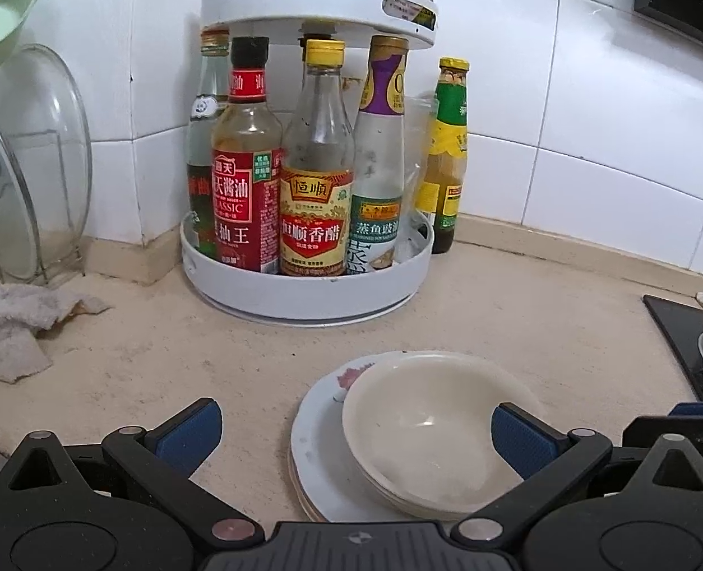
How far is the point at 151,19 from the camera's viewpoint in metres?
0.352

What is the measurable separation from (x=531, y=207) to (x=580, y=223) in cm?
8.6

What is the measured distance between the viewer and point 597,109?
49.7cm

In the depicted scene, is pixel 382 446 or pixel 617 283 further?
pixel 617 283

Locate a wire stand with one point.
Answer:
[60, 132]

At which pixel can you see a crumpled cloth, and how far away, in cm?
(8, 334), 30.4 cm

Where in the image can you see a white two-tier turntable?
(305, 289)

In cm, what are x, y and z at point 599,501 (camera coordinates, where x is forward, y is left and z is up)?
(5.8, -4.5, -3.8)

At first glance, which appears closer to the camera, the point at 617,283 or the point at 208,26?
the point at 208,26

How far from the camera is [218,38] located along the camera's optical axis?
0.343 m

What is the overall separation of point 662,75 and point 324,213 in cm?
55.4

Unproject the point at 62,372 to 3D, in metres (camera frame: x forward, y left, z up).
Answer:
(0.313, 0.267, -0.076)

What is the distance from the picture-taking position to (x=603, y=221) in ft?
1.872

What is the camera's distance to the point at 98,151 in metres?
0.405

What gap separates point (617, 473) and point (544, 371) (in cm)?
32.4

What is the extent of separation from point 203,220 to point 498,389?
0.325m

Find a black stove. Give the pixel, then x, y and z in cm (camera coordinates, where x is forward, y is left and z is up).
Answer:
(691,347), at (41.2, -44.7, -7.4)

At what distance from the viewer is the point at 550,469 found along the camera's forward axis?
74mm

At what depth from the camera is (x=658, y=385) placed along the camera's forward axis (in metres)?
0.357

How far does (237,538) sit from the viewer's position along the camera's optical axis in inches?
2.20

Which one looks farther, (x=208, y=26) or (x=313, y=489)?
(x=208, y=26)
